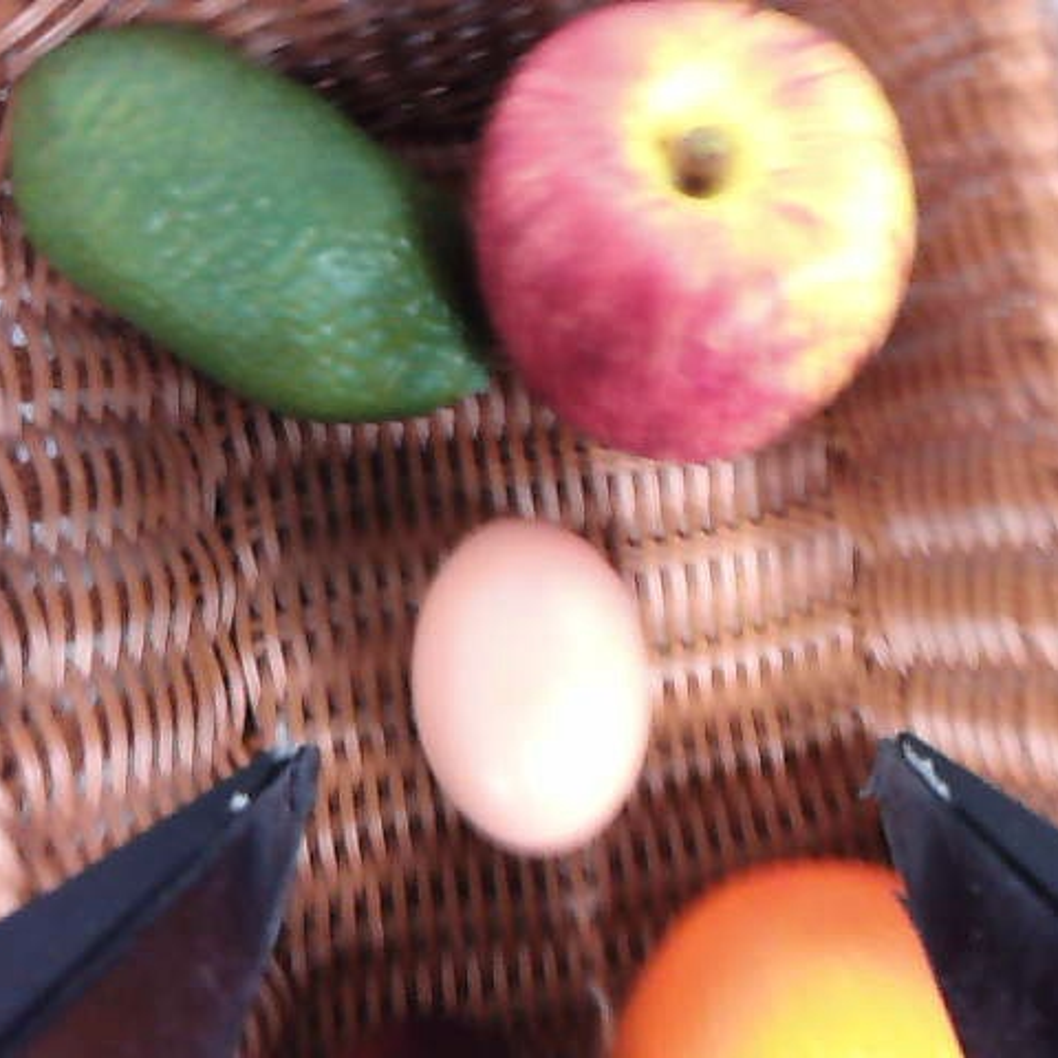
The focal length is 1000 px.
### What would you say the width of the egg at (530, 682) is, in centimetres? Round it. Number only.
4

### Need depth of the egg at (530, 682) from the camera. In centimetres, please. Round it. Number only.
17

